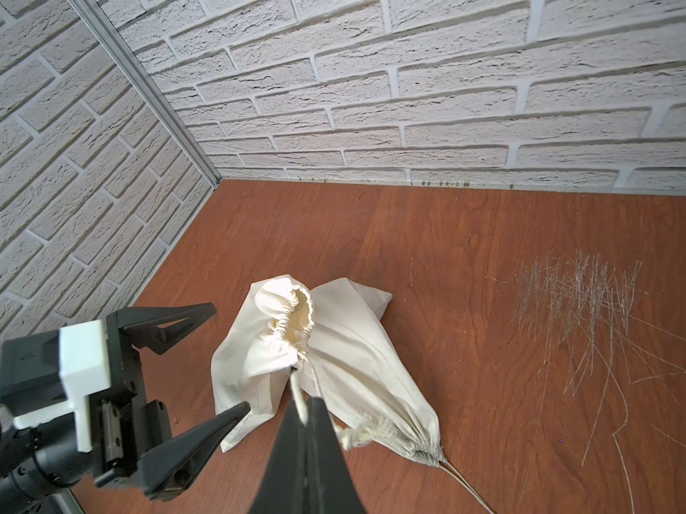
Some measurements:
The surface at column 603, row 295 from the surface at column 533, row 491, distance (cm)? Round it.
24 cm
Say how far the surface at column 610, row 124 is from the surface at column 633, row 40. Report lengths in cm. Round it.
10 cm
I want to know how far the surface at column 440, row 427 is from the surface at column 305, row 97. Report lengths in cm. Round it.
56 cm
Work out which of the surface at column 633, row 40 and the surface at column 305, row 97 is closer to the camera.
the surface at column 633, row 40
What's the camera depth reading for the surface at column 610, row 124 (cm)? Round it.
44 cm
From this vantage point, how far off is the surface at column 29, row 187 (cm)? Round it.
50 cm
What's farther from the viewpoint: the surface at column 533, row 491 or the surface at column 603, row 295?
the surface at column 603, row 295
